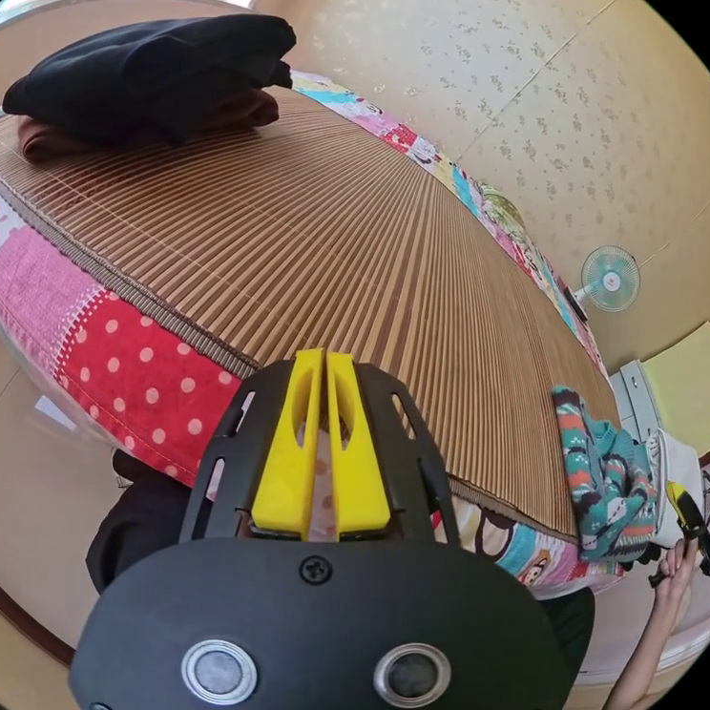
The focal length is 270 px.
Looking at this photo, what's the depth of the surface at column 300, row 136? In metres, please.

0.473 metres.

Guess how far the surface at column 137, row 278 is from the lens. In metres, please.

0.161 metres.

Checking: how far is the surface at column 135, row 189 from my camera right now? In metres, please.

0.196 metres.

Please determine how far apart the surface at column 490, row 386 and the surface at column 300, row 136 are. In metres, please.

0.617 metres.

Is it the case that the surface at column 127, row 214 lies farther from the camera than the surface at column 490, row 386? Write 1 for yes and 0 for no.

0

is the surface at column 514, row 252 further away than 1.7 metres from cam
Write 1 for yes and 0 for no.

0

